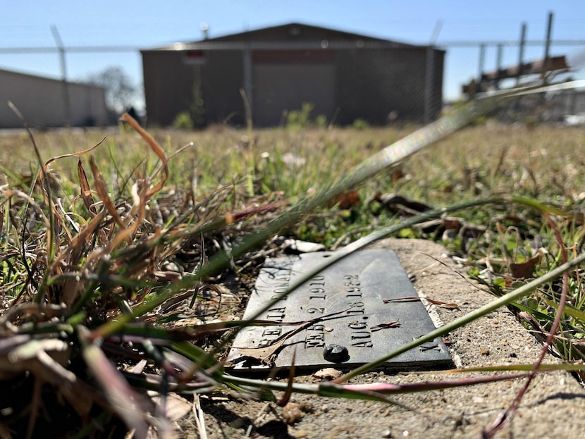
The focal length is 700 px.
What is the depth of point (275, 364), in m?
0.425
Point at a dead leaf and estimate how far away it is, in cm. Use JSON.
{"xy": [526, 266], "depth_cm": 48.1}
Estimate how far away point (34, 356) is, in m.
0.370
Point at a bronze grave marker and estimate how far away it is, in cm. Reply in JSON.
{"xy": [338, 313], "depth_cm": 45.0}
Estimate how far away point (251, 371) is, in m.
0.425
